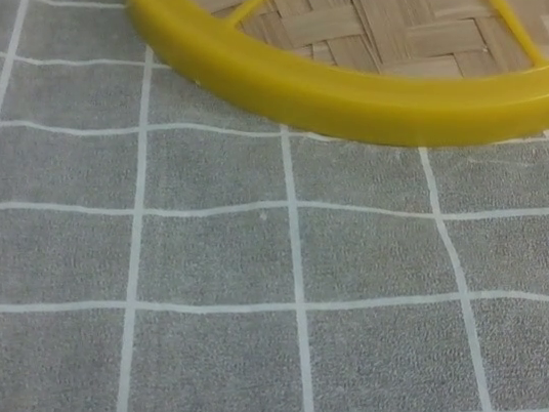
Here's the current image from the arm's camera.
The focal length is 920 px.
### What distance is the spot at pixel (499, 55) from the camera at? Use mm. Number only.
322

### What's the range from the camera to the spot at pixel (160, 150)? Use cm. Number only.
30.3

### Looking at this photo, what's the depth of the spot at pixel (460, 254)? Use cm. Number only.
27.6

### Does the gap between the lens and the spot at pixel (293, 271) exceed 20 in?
no

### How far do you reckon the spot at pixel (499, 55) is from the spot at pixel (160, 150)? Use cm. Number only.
12.2

